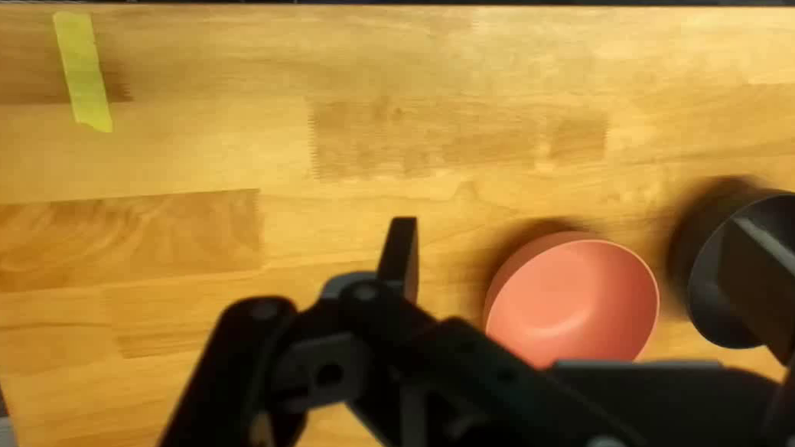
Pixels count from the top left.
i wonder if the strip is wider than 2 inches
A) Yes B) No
B

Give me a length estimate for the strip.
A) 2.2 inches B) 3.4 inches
B

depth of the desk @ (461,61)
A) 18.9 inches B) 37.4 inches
A

